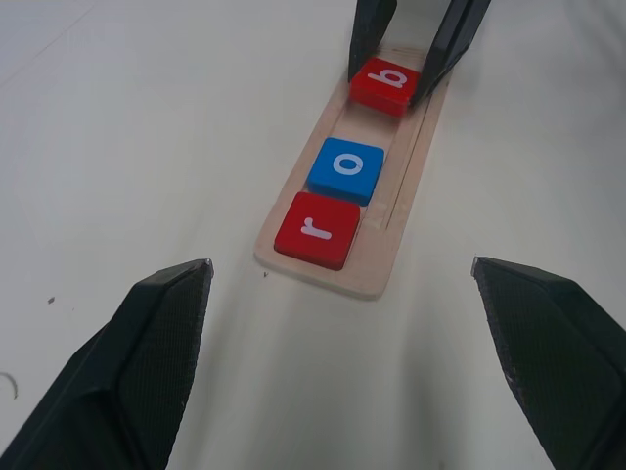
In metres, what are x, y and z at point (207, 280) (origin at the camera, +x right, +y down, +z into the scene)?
(-0.028, 0.012, 0.102)

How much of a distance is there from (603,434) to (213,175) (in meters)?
0.18

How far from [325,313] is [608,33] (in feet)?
0.85

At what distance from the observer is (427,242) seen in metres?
0.17

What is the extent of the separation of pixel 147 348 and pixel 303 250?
99 millimetres

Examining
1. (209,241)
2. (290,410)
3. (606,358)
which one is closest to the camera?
(606,358)

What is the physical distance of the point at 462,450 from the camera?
132mm

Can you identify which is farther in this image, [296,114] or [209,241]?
[296,114]

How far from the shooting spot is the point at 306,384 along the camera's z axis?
145mm

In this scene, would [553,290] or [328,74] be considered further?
[328,74]

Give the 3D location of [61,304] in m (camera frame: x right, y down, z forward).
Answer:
(-0.108, 0.029, 0.165)

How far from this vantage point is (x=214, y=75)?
23.7 cm

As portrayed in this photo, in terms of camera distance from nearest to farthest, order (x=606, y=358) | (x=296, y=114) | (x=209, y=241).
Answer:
(x=606, y=358) < (x=209, y=241) < (x=296, y=114)

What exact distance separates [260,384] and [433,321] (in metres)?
0.07

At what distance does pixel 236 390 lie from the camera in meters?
0.14

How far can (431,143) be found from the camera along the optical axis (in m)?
0.20

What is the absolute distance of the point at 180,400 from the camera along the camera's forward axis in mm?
79

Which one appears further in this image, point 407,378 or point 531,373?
point 407,378

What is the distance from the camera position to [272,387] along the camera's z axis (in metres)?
0.14

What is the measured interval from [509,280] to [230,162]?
15.1 centimetres

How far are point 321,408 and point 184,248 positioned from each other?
0.299 feet

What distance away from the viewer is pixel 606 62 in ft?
0.76

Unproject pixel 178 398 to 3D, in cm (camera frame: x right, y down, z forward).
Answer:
(-2.7, 3.3, 7.8)
